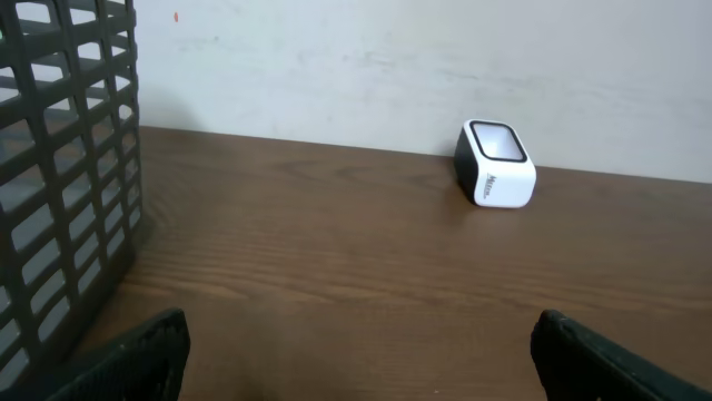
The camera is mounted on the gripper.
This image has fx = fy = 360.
[request] Compared with the jaws, is the white barcode scanner seen at (495, 170) on the left or the right? Format: JSON
[reply] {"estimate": "right"}
[request] What's the forward offset of the white barcode scanner seen at (495, 170) from the fingertips along the tool axis, in cm? Format: JSON
[reply] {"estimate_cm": 38.9}
